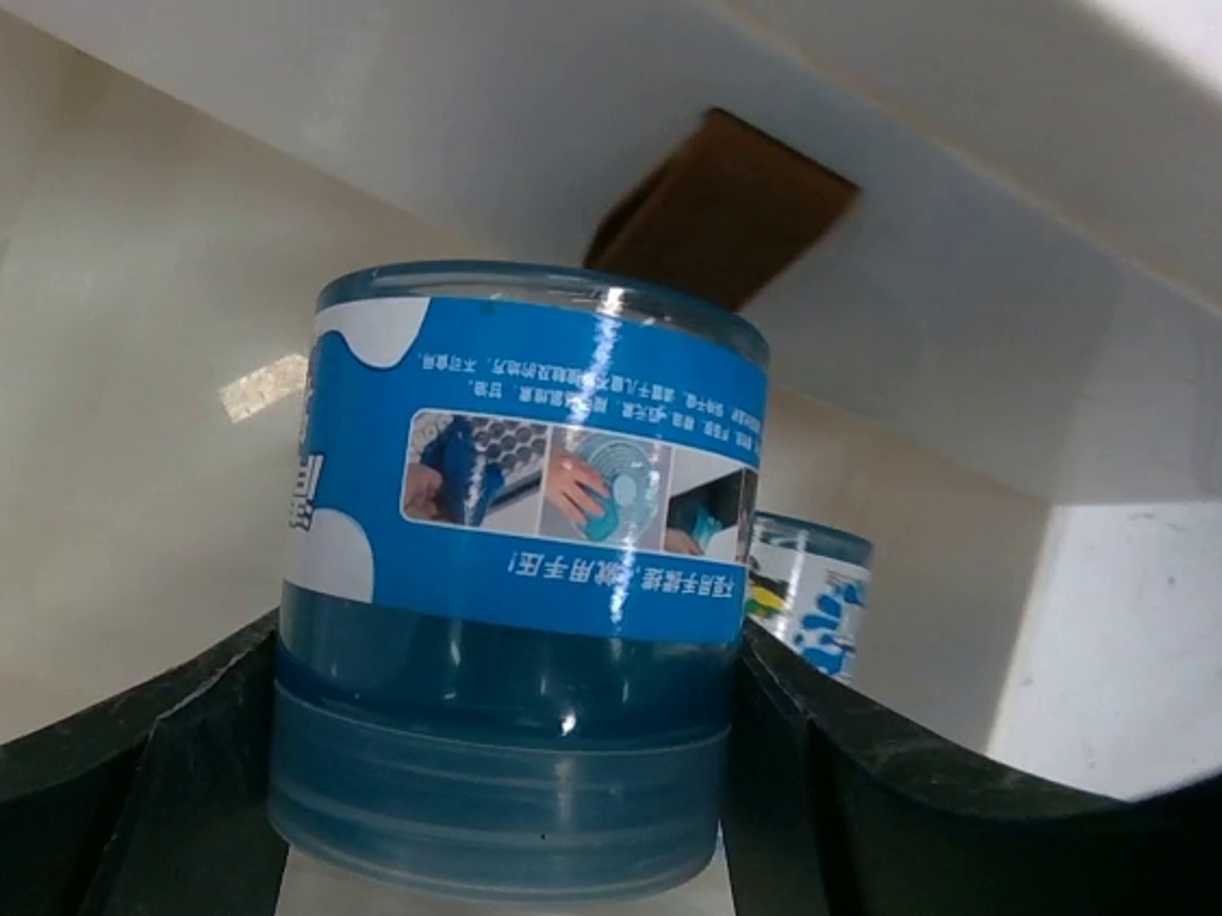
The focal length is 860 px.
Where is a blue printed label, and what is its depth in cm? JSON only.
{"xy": [517, 465], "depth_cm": 9.4}
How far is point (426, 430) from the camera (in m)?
0.096
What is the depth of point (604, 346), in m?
0.095
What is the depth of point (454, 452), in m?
0.095
